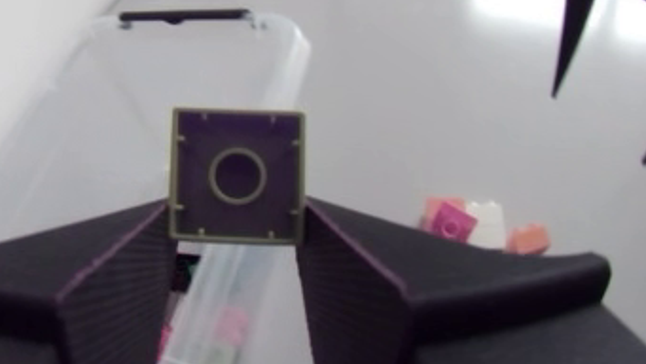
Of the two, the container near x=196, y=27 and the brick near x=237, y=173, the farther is the container.
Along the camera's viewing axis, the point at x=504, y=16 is 19.1in out.
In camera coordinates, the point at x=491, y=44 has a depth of 18.2in.
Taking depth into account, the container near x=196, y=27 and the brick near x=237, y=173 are 8.5in apart.
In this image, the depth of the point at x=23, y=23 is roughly 17.9in.
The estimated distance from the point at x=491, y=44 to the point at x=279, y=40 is 12.2in.
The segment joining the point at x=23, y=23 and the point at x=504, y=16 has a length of 25.5in.
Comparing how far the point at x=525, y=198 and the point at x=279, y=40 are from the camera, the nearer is the point at x=279, y=40.
